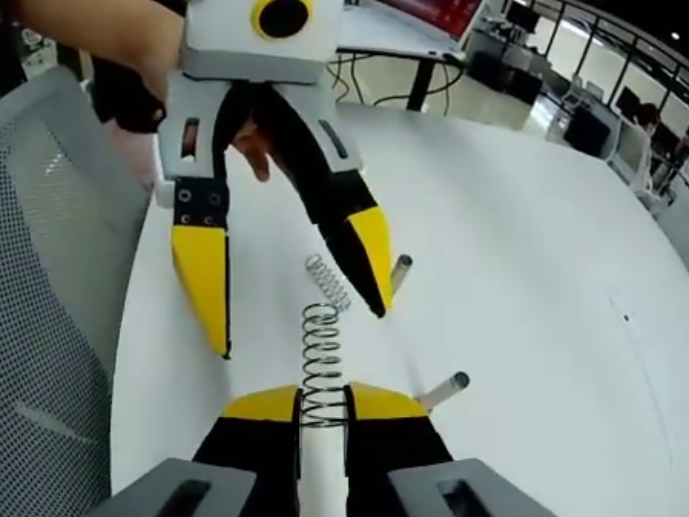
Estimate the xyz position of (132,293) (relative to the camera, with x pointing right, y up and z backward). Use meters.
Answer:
(-0.167, -0.030, -0.219)

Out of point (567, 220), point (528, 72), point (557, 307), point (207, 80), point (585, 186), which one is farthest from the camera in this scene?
point (528, 72)

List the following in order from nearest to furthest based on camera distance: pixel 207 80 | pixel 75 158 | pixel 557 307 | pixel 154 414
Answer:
pixel 207 80 < pixel 154 414 < pixel 75 158 < pixel 557 307

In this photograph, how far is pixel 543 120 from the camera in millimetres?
3833

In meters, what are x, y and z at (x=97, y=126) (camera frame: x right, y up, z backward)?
(-0.225, 0.121, -0.217)

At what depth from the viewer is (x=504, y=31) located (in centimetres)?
378.7

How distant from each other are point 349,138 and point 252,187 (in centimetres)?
19.9

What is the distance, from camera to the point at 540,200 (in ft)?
1.525

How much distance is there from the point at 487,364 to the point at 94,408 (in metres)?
0.313

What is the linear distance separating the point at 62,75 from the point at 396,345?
359mm

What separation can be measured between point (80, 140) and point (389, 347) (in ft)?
1.016

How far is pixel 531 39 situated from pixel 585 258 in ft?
20.352

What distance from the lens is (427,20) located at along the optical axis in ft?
1.387

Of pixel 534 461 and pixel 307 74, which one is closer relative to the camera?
pixel 307 74

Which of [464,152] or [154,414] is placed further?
[464,152]

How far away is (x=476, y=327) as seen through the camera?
0.273 m

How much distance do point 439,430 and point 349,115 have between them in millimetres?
463

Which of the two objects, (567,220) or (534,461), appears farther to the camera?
(567,220)

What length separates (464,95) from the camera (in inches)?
134.88

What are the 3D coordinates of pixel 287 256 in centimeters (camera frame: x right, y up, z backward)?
(-4.9, 0.1, -28.1)

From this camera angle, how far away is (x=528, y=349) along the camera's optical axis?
0.880 ft

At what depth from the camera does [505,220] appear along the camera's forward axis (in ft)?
1.302

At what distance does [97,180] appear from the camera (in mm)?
218
